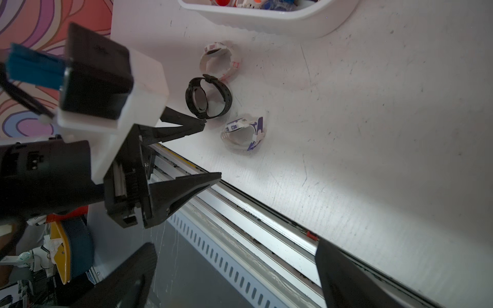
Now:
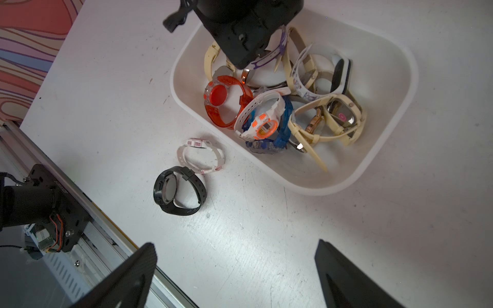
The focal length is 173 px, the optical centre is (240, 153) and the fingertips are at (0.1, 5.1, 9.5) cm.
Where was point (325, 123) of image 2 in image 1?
out of view
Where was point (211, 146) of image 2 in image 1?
[225, 46]
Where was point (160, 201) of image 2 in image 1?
[194, 111]
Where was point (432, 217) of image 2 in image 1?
out of view
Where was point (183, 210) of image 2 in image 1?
[215, 116]
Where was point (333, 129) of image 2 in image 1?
out of view
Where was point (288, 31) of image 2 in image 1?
out of view
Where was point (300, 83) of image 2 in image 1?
out of view
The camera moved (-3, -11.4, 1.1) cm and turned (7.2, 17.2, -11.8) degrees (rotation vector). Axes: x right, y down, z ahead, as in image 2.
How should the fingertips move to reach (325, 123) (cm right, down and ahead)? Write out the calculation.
Same point in image 1: out of view, so can't triangulate
Estimated depth ~ 20.7 cm
Right of the camera ~ 10.2 cm
Down from the camera ~ -3.4 cm
Offset = (right, down, depth) - fingertips = (10.2, -3.4, 20.7) - (0.1, 5.1, 9.5) = (10.1, -8.5, 11.2) cm
Between the fingers? no
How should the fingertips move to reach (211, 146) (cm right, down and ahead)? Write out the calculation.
Same point in image 1: (225, 46)
Lens distortion: small, but non-square pixels can throw off triangulation
Estimated depth ~ 24.8 cm
Right of the camera = (x - centre x) * depth / focal length = (211 - 240) * 24.8 / 173 = -4.2 cm
Down from the camera = (y - centre y) * depth / focal length = (146 - 153) * 24.8 / 173 = -1.0 cm
Offset = (right, down, depth) - fingertips = (-4.2, -1.0, 24.8) - (0.1, 5.1, 9.5) = (-4.3, -6.1, 15.3) cm
Between the fingers? no
